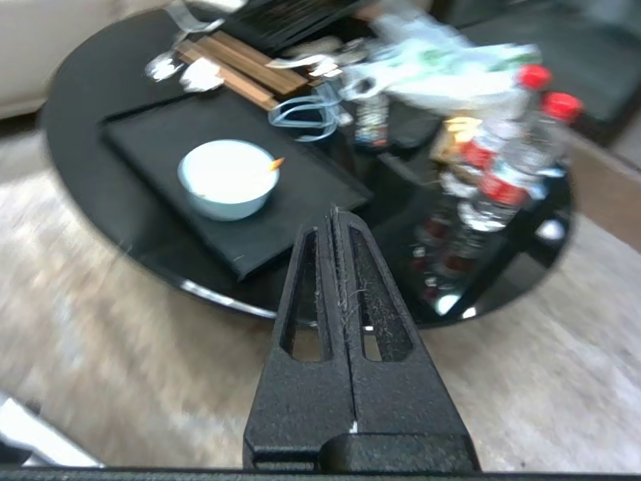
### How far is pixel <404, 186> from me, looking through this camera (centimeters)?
68.0 centimeters

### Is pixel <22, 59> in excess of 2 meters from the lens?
no

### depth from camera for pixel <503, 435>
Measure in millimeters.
918 millimeters

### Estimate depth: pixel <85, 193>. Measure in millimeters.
524 millimeters

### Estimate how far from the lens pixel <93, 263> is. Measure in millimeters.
963 millimeters

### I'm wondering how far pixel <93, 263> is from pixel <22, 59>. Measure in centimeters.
58.5 centimeters

